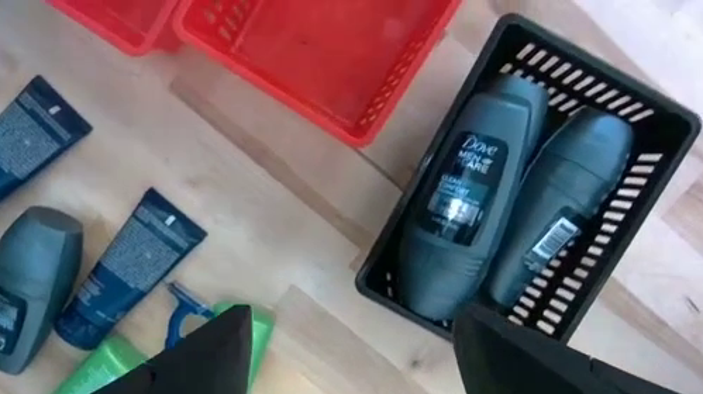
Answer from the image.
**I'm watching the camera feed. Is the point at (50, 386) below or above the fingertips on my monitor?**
In the picture, the point at (50, 386) is below the fingertips.

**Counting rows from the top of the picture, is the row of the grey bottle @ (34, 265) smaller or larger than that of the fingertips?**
The row number is smaller for the grey bottle @ (34, 265).

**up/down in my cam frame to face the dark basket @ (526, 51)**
Go up.

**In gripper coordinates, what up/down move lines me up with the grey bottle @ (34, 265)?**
Shift 1.6 inches down.

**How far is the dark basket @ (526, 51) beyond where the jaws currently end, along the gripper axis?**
Approx. 6.1 inches.

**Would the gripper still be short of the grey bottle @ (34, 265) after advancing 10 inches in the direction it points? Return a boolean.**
false

